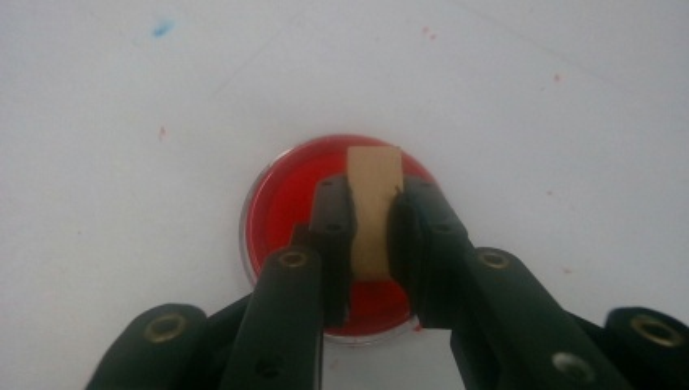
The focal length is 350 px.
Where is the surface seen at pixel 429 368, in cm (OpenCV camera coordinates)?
(3.1, 6.2, 12.6)

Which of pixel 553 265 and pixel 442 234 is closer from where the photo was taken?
pixel 442 234

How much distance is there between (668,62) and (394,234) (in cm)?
22.5

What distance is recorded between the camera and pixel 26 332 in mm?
117

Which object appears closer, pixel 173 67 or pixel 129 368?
pixel 129 368

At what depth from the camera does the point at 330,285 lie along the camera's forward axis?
76 millimetres

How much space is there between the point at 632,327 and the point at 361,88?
0.141m

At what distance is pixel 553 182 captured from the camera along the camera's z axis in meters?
0.163

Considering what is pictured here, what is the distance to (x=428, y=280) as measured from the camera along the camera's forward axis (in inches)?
3.00

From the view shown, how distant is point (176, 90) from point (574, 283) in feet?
0.629

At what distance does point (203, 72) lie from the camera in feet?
0.544

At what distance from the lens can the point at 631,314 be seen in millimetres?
61

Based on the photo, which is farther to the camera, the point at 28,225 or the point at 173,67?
the point at 173,67

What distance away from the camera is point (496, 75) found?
0.607 ft

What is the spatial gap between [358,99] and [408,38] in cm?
5.2

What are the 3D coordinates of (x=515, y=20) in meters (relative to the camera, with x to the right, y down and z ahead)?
(0.100, -0.101, 0.204)

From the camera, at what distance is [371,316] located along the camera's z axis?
0.385 feet
